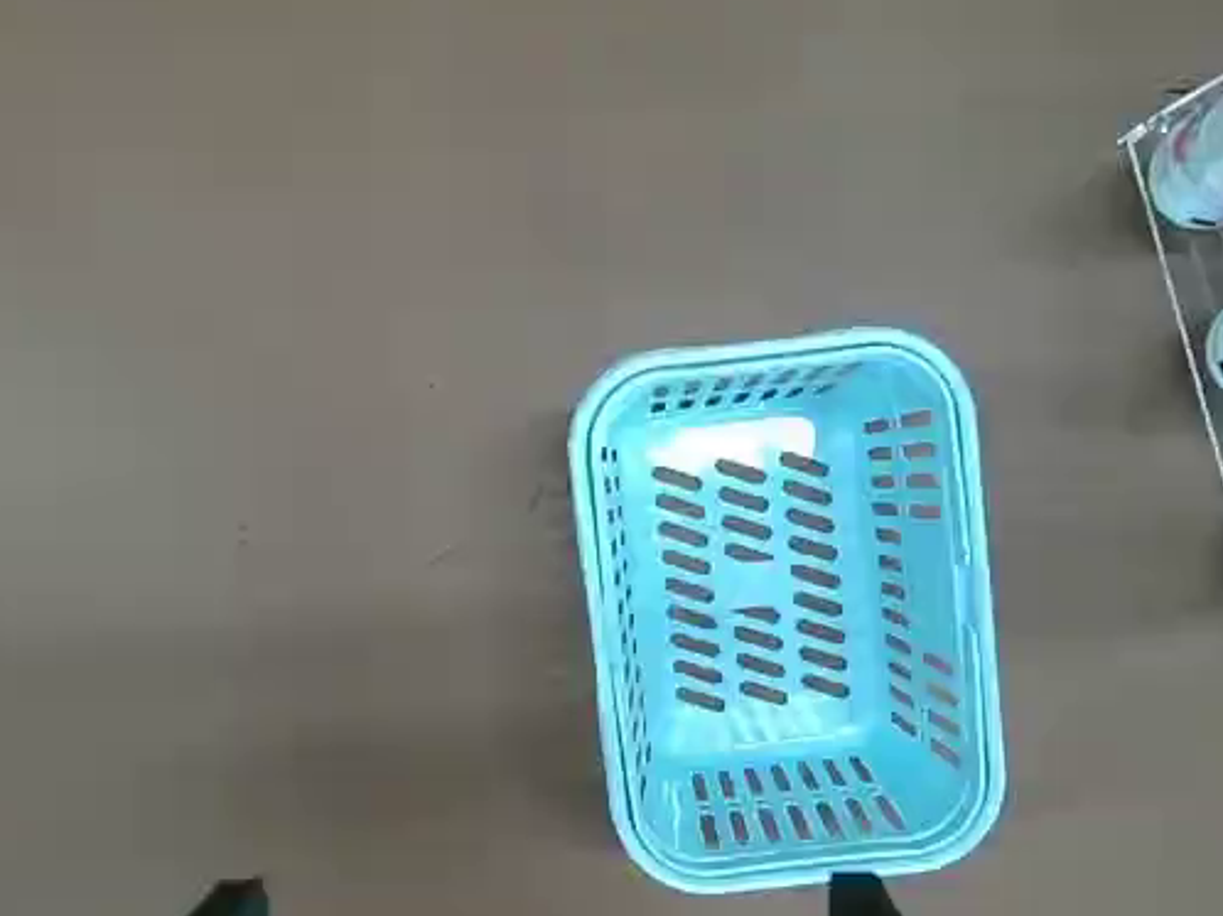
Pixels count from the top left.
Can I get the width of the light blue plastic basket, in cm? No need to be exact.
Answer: 20 cm
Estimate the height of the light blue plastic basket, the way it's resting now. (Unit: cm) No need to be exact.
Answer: 16 cm
